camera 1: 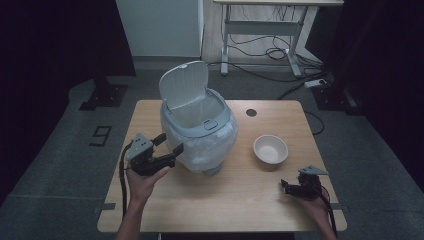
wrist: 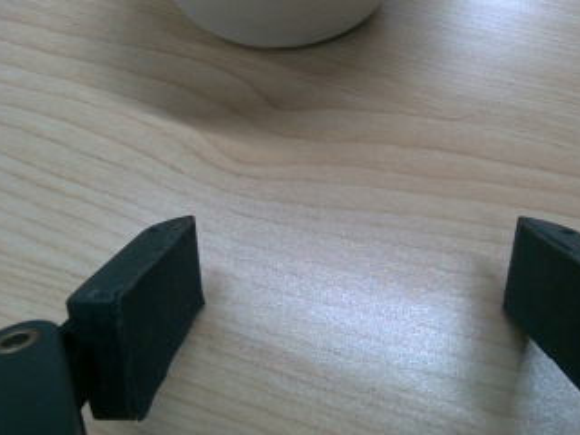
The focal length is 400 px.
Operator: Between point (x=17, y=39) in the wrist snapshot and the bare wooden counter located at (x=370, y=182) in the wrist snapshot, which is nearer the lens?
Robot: the bare wooden counter located at (x=370, y=182) in the wrist snapshot
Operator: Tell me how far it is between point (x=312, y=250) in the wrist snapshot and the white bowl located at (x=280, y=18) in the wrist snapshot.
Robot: 7.7cm
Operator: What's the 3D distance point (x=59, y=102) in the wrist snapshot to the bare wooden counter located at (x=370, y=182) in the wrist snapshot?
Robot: 11.3cm
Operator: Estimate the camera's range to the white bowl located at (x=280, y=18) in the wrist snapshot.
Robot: 12.8cm
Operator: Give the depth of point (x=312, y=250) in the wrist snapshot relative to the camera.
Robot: 11.1cm
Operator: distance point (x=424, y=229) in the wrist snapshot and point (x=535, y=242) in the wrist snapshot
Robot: 3.7cm
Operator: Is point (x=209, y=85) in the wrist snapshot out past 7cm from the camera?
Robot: yep
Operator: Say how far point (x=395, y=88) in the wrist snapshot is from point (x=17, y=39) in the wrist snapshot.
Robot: 14.9cm
